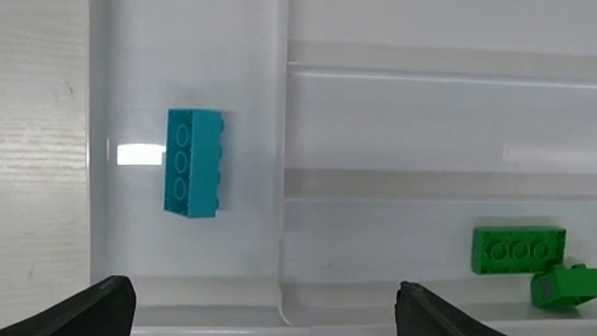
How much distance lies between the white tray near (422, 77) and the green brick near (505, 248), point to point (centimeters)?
13.0
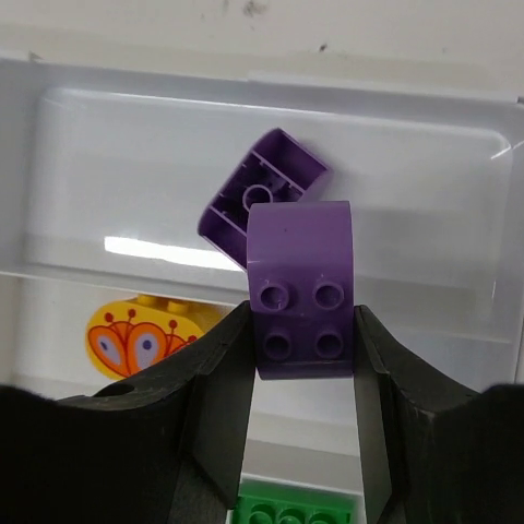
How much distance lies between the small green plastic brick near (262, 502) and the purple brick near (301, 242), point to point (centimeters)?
16.4
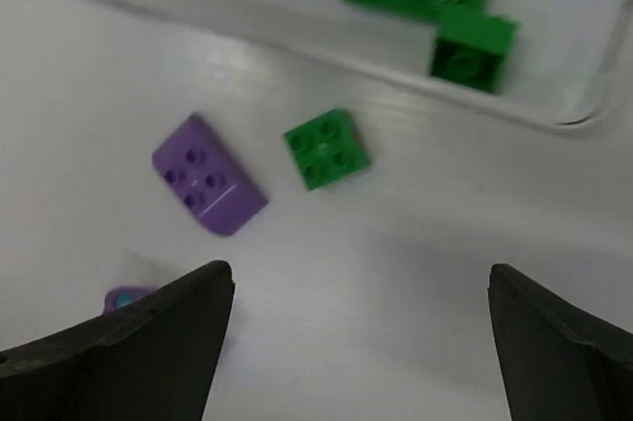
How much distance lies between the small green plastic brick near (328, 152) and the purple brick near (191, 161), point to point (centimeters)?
7.2
